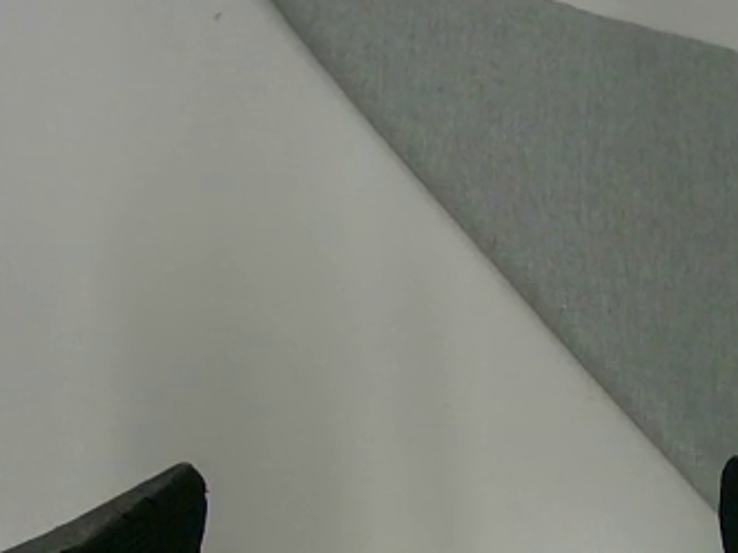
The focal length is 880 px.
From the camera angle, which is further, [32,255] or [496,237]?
[496,237]

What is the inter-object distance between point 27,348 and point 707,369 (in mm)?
357

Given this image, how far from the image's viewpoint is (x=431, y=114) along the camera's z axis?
0.49 meters

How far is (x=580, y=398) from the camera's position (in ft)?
1.51

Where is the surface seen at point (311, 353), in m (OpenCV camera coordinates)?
(-0.027, 0.037, 0.426)

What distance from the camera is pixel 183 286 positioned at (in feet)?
1.38

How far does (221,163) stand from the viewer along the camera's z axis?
44.7cm

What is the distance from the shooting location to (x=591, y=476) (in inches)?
17.60

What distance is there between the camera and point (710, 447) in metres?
0.47

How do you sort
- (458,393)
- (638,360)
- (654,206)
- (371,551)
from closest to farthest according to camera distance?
(371,551) < (458,393) < (638,360) < (654,206)

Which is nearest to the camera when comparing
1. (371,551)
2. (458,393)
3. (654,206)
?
(371,551)

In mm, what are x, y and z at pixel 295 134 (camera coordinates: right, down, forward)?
(-37, -72, 465)

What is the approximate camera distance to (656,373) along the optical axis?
1.564 ft

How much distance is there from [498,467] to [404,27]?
0.25m

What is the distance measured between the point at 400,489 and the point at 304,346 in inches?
3.26

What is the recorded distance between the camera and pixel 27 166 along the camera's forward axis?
419mm

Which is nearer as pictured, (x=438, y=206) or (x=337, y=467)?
(x=337, y=467)

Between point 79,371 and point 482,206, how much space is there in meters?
0.22

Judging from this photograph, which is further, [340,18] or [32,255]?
[340,18]

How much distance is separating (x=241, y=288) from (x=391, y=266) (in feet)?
0.25

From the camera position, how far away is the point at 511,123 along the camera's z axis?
50.6 cm

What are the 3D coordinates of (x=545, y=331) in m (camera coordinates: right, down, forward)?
(0.095, 0.030, 0.467)

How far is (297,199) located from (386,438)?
0.420 ft
